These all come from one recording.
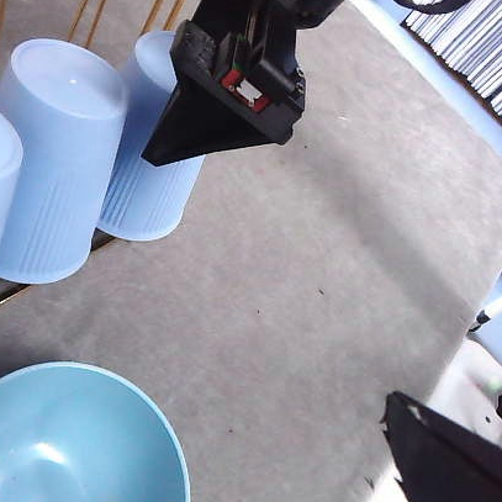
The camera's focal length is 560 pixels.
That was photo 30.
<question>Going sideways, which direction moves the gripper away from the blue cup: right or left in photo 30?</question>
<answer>right</answer>
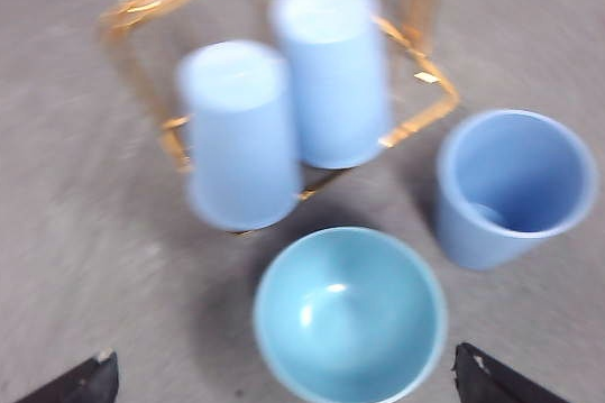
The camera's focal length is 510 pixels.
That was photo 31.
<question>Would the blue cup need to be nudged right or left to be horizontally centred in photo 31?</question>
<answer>left</answer>
